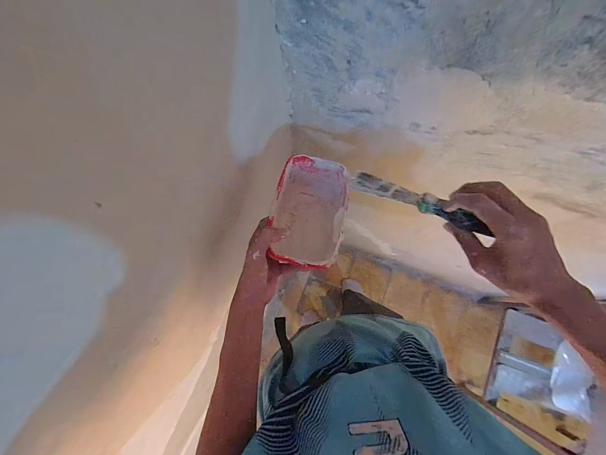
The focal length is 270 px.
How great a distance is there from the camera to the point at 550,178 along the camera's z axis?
0.418 m

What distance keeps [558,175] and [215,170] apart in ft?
1.641

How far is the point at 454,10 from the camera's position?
9.97 inches

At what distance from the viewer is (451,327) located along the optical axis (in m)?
1.424

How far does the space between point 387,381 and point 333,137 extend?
0.425 metres

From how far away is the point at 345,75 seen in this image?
1.229ft

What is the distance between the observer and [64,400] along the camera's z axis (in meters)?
0.227

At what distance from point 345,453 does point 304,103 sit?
478 millimetres

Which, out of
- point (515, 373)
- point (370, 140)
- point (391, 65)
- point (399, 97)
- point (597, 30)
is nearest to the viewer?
point (597, 30)

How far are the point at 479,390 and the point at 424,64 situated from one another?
1.555 m

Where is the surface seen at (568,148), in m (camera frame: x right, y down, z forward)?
(0.349, -0.104, 0.355)

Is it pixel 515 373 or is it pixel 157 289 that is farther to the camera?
pixel 515 373

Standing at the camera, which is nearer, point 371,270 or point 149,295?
point 149,295

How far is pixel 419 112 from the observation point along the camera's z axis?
0.390m

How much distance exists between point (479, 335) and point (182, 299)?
1.513 metres

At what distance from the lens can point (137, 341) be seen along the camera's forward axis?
30.1 cm

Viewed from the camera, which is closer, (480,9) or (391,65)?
(480,9)

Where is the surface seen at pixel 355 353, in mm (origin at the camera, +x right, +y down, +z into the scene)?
(83, 198, 425)

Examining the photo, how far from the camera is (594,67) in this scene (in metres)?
0.254

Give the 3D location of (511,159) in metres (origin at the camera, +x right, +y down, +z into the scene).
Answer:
(0.314, -0.102, 0.407)

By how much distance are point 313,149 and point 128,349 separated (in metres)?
0.488

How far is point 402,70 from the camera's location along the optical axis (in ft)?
1.098

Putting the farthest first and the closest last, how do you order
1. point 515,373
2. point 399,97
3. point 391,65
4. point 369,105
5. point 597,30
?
point 515,373
point 369,105
point 399,97
point 391,65
point 597,30
